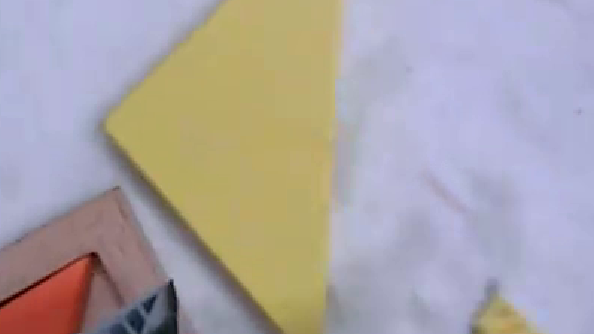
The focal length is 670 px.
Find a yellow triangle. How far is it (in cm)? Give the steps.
Position in the image: (227, 125)
Endpoints: (109, 115), (334, 129)
Apparent span = √((334 − 109)² + (129 − 115)²) = 225 px
True span ≈ 4.9 cm
Distance from the camera = focal length × true span ÷ apparent span = 670 × 4.9 ÷ 225 = 14.6 cm
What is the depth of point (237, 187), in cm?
14.5
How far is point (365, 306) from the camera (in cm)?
14.8
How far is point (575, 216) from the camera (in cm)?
14.3
